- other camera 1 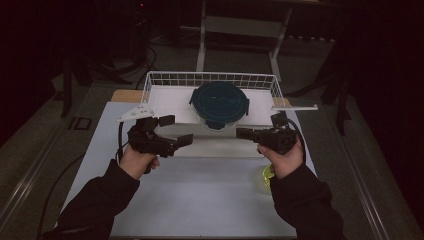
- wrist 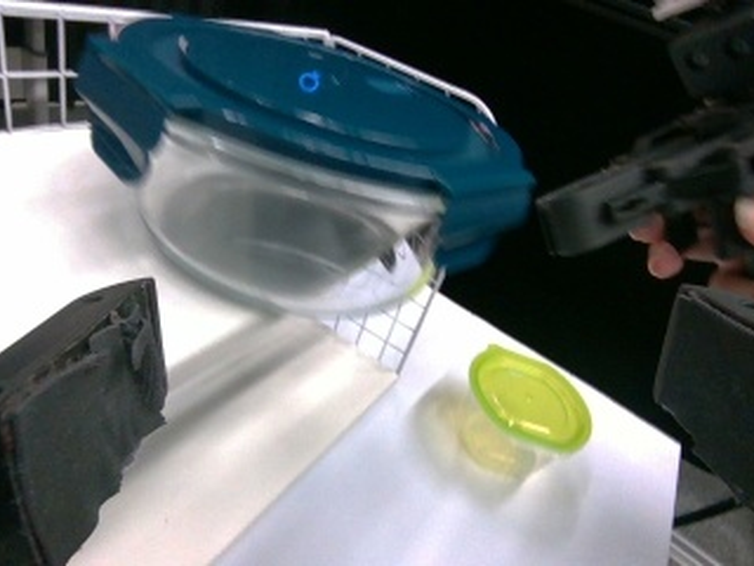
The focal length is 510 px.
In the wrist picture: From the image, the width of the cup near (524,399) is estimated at 9.4 cm.
